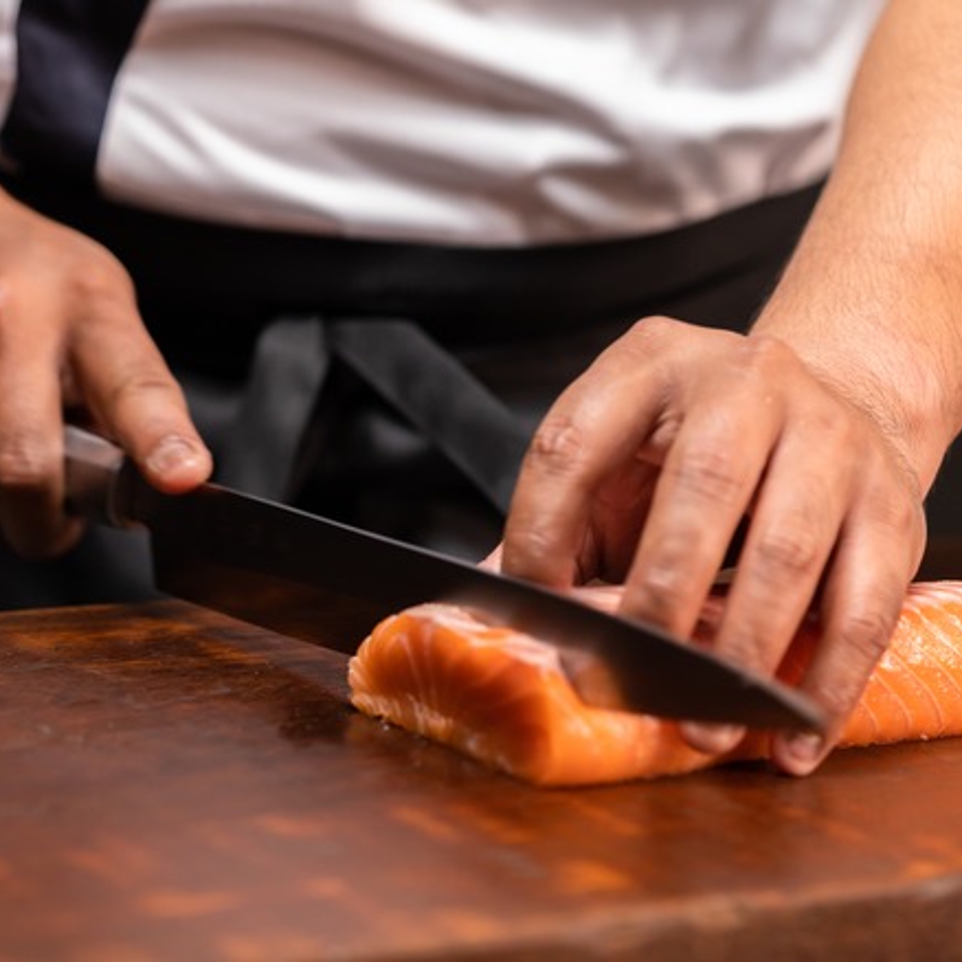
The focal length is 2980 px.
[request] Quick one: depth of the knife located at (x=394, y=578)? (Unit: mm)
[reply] 792 millimetres.
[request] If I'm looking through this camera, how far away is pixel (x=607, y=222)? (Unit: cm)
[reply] 99.7 centimetres.
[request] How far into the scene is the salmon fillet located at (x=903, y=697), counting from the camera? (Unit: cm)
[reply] 77.9 centimetres.
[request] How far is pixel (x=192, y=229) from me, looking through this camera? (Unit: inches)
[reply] 38.4 inches.
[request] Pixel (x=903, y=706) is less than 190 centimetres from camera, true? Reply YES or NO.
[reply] YES.
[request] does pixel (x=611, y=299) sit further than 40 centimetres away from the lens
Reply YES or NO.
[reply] YES.
